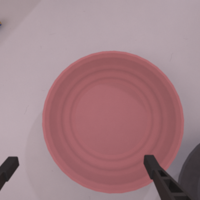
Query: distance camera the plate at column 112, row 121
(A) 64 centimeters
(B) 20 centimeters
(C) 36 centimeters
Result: B
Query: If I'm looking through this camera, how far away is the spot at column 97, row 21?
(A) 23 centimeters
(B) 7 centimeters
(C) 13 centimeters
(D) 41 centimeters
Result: A
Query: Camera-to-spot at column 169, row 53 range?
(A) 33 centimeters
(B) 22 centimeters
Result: B
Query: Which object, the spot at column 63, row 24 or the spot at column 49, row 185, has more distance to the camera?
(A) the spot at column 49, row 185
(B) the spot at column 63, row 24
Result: B
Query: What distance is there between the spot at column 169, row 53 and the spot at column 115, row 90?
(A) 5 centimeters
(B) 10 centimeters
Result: B
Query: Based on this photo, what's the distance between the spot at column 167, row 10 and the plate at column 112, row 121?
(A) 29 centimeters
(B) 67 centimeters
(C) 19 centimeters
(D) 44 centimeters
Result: C
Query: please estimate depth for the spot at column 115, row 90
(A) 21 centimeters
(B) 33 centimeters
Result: A
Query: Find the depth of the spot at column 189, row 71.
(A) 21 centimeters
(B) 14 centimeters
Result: A
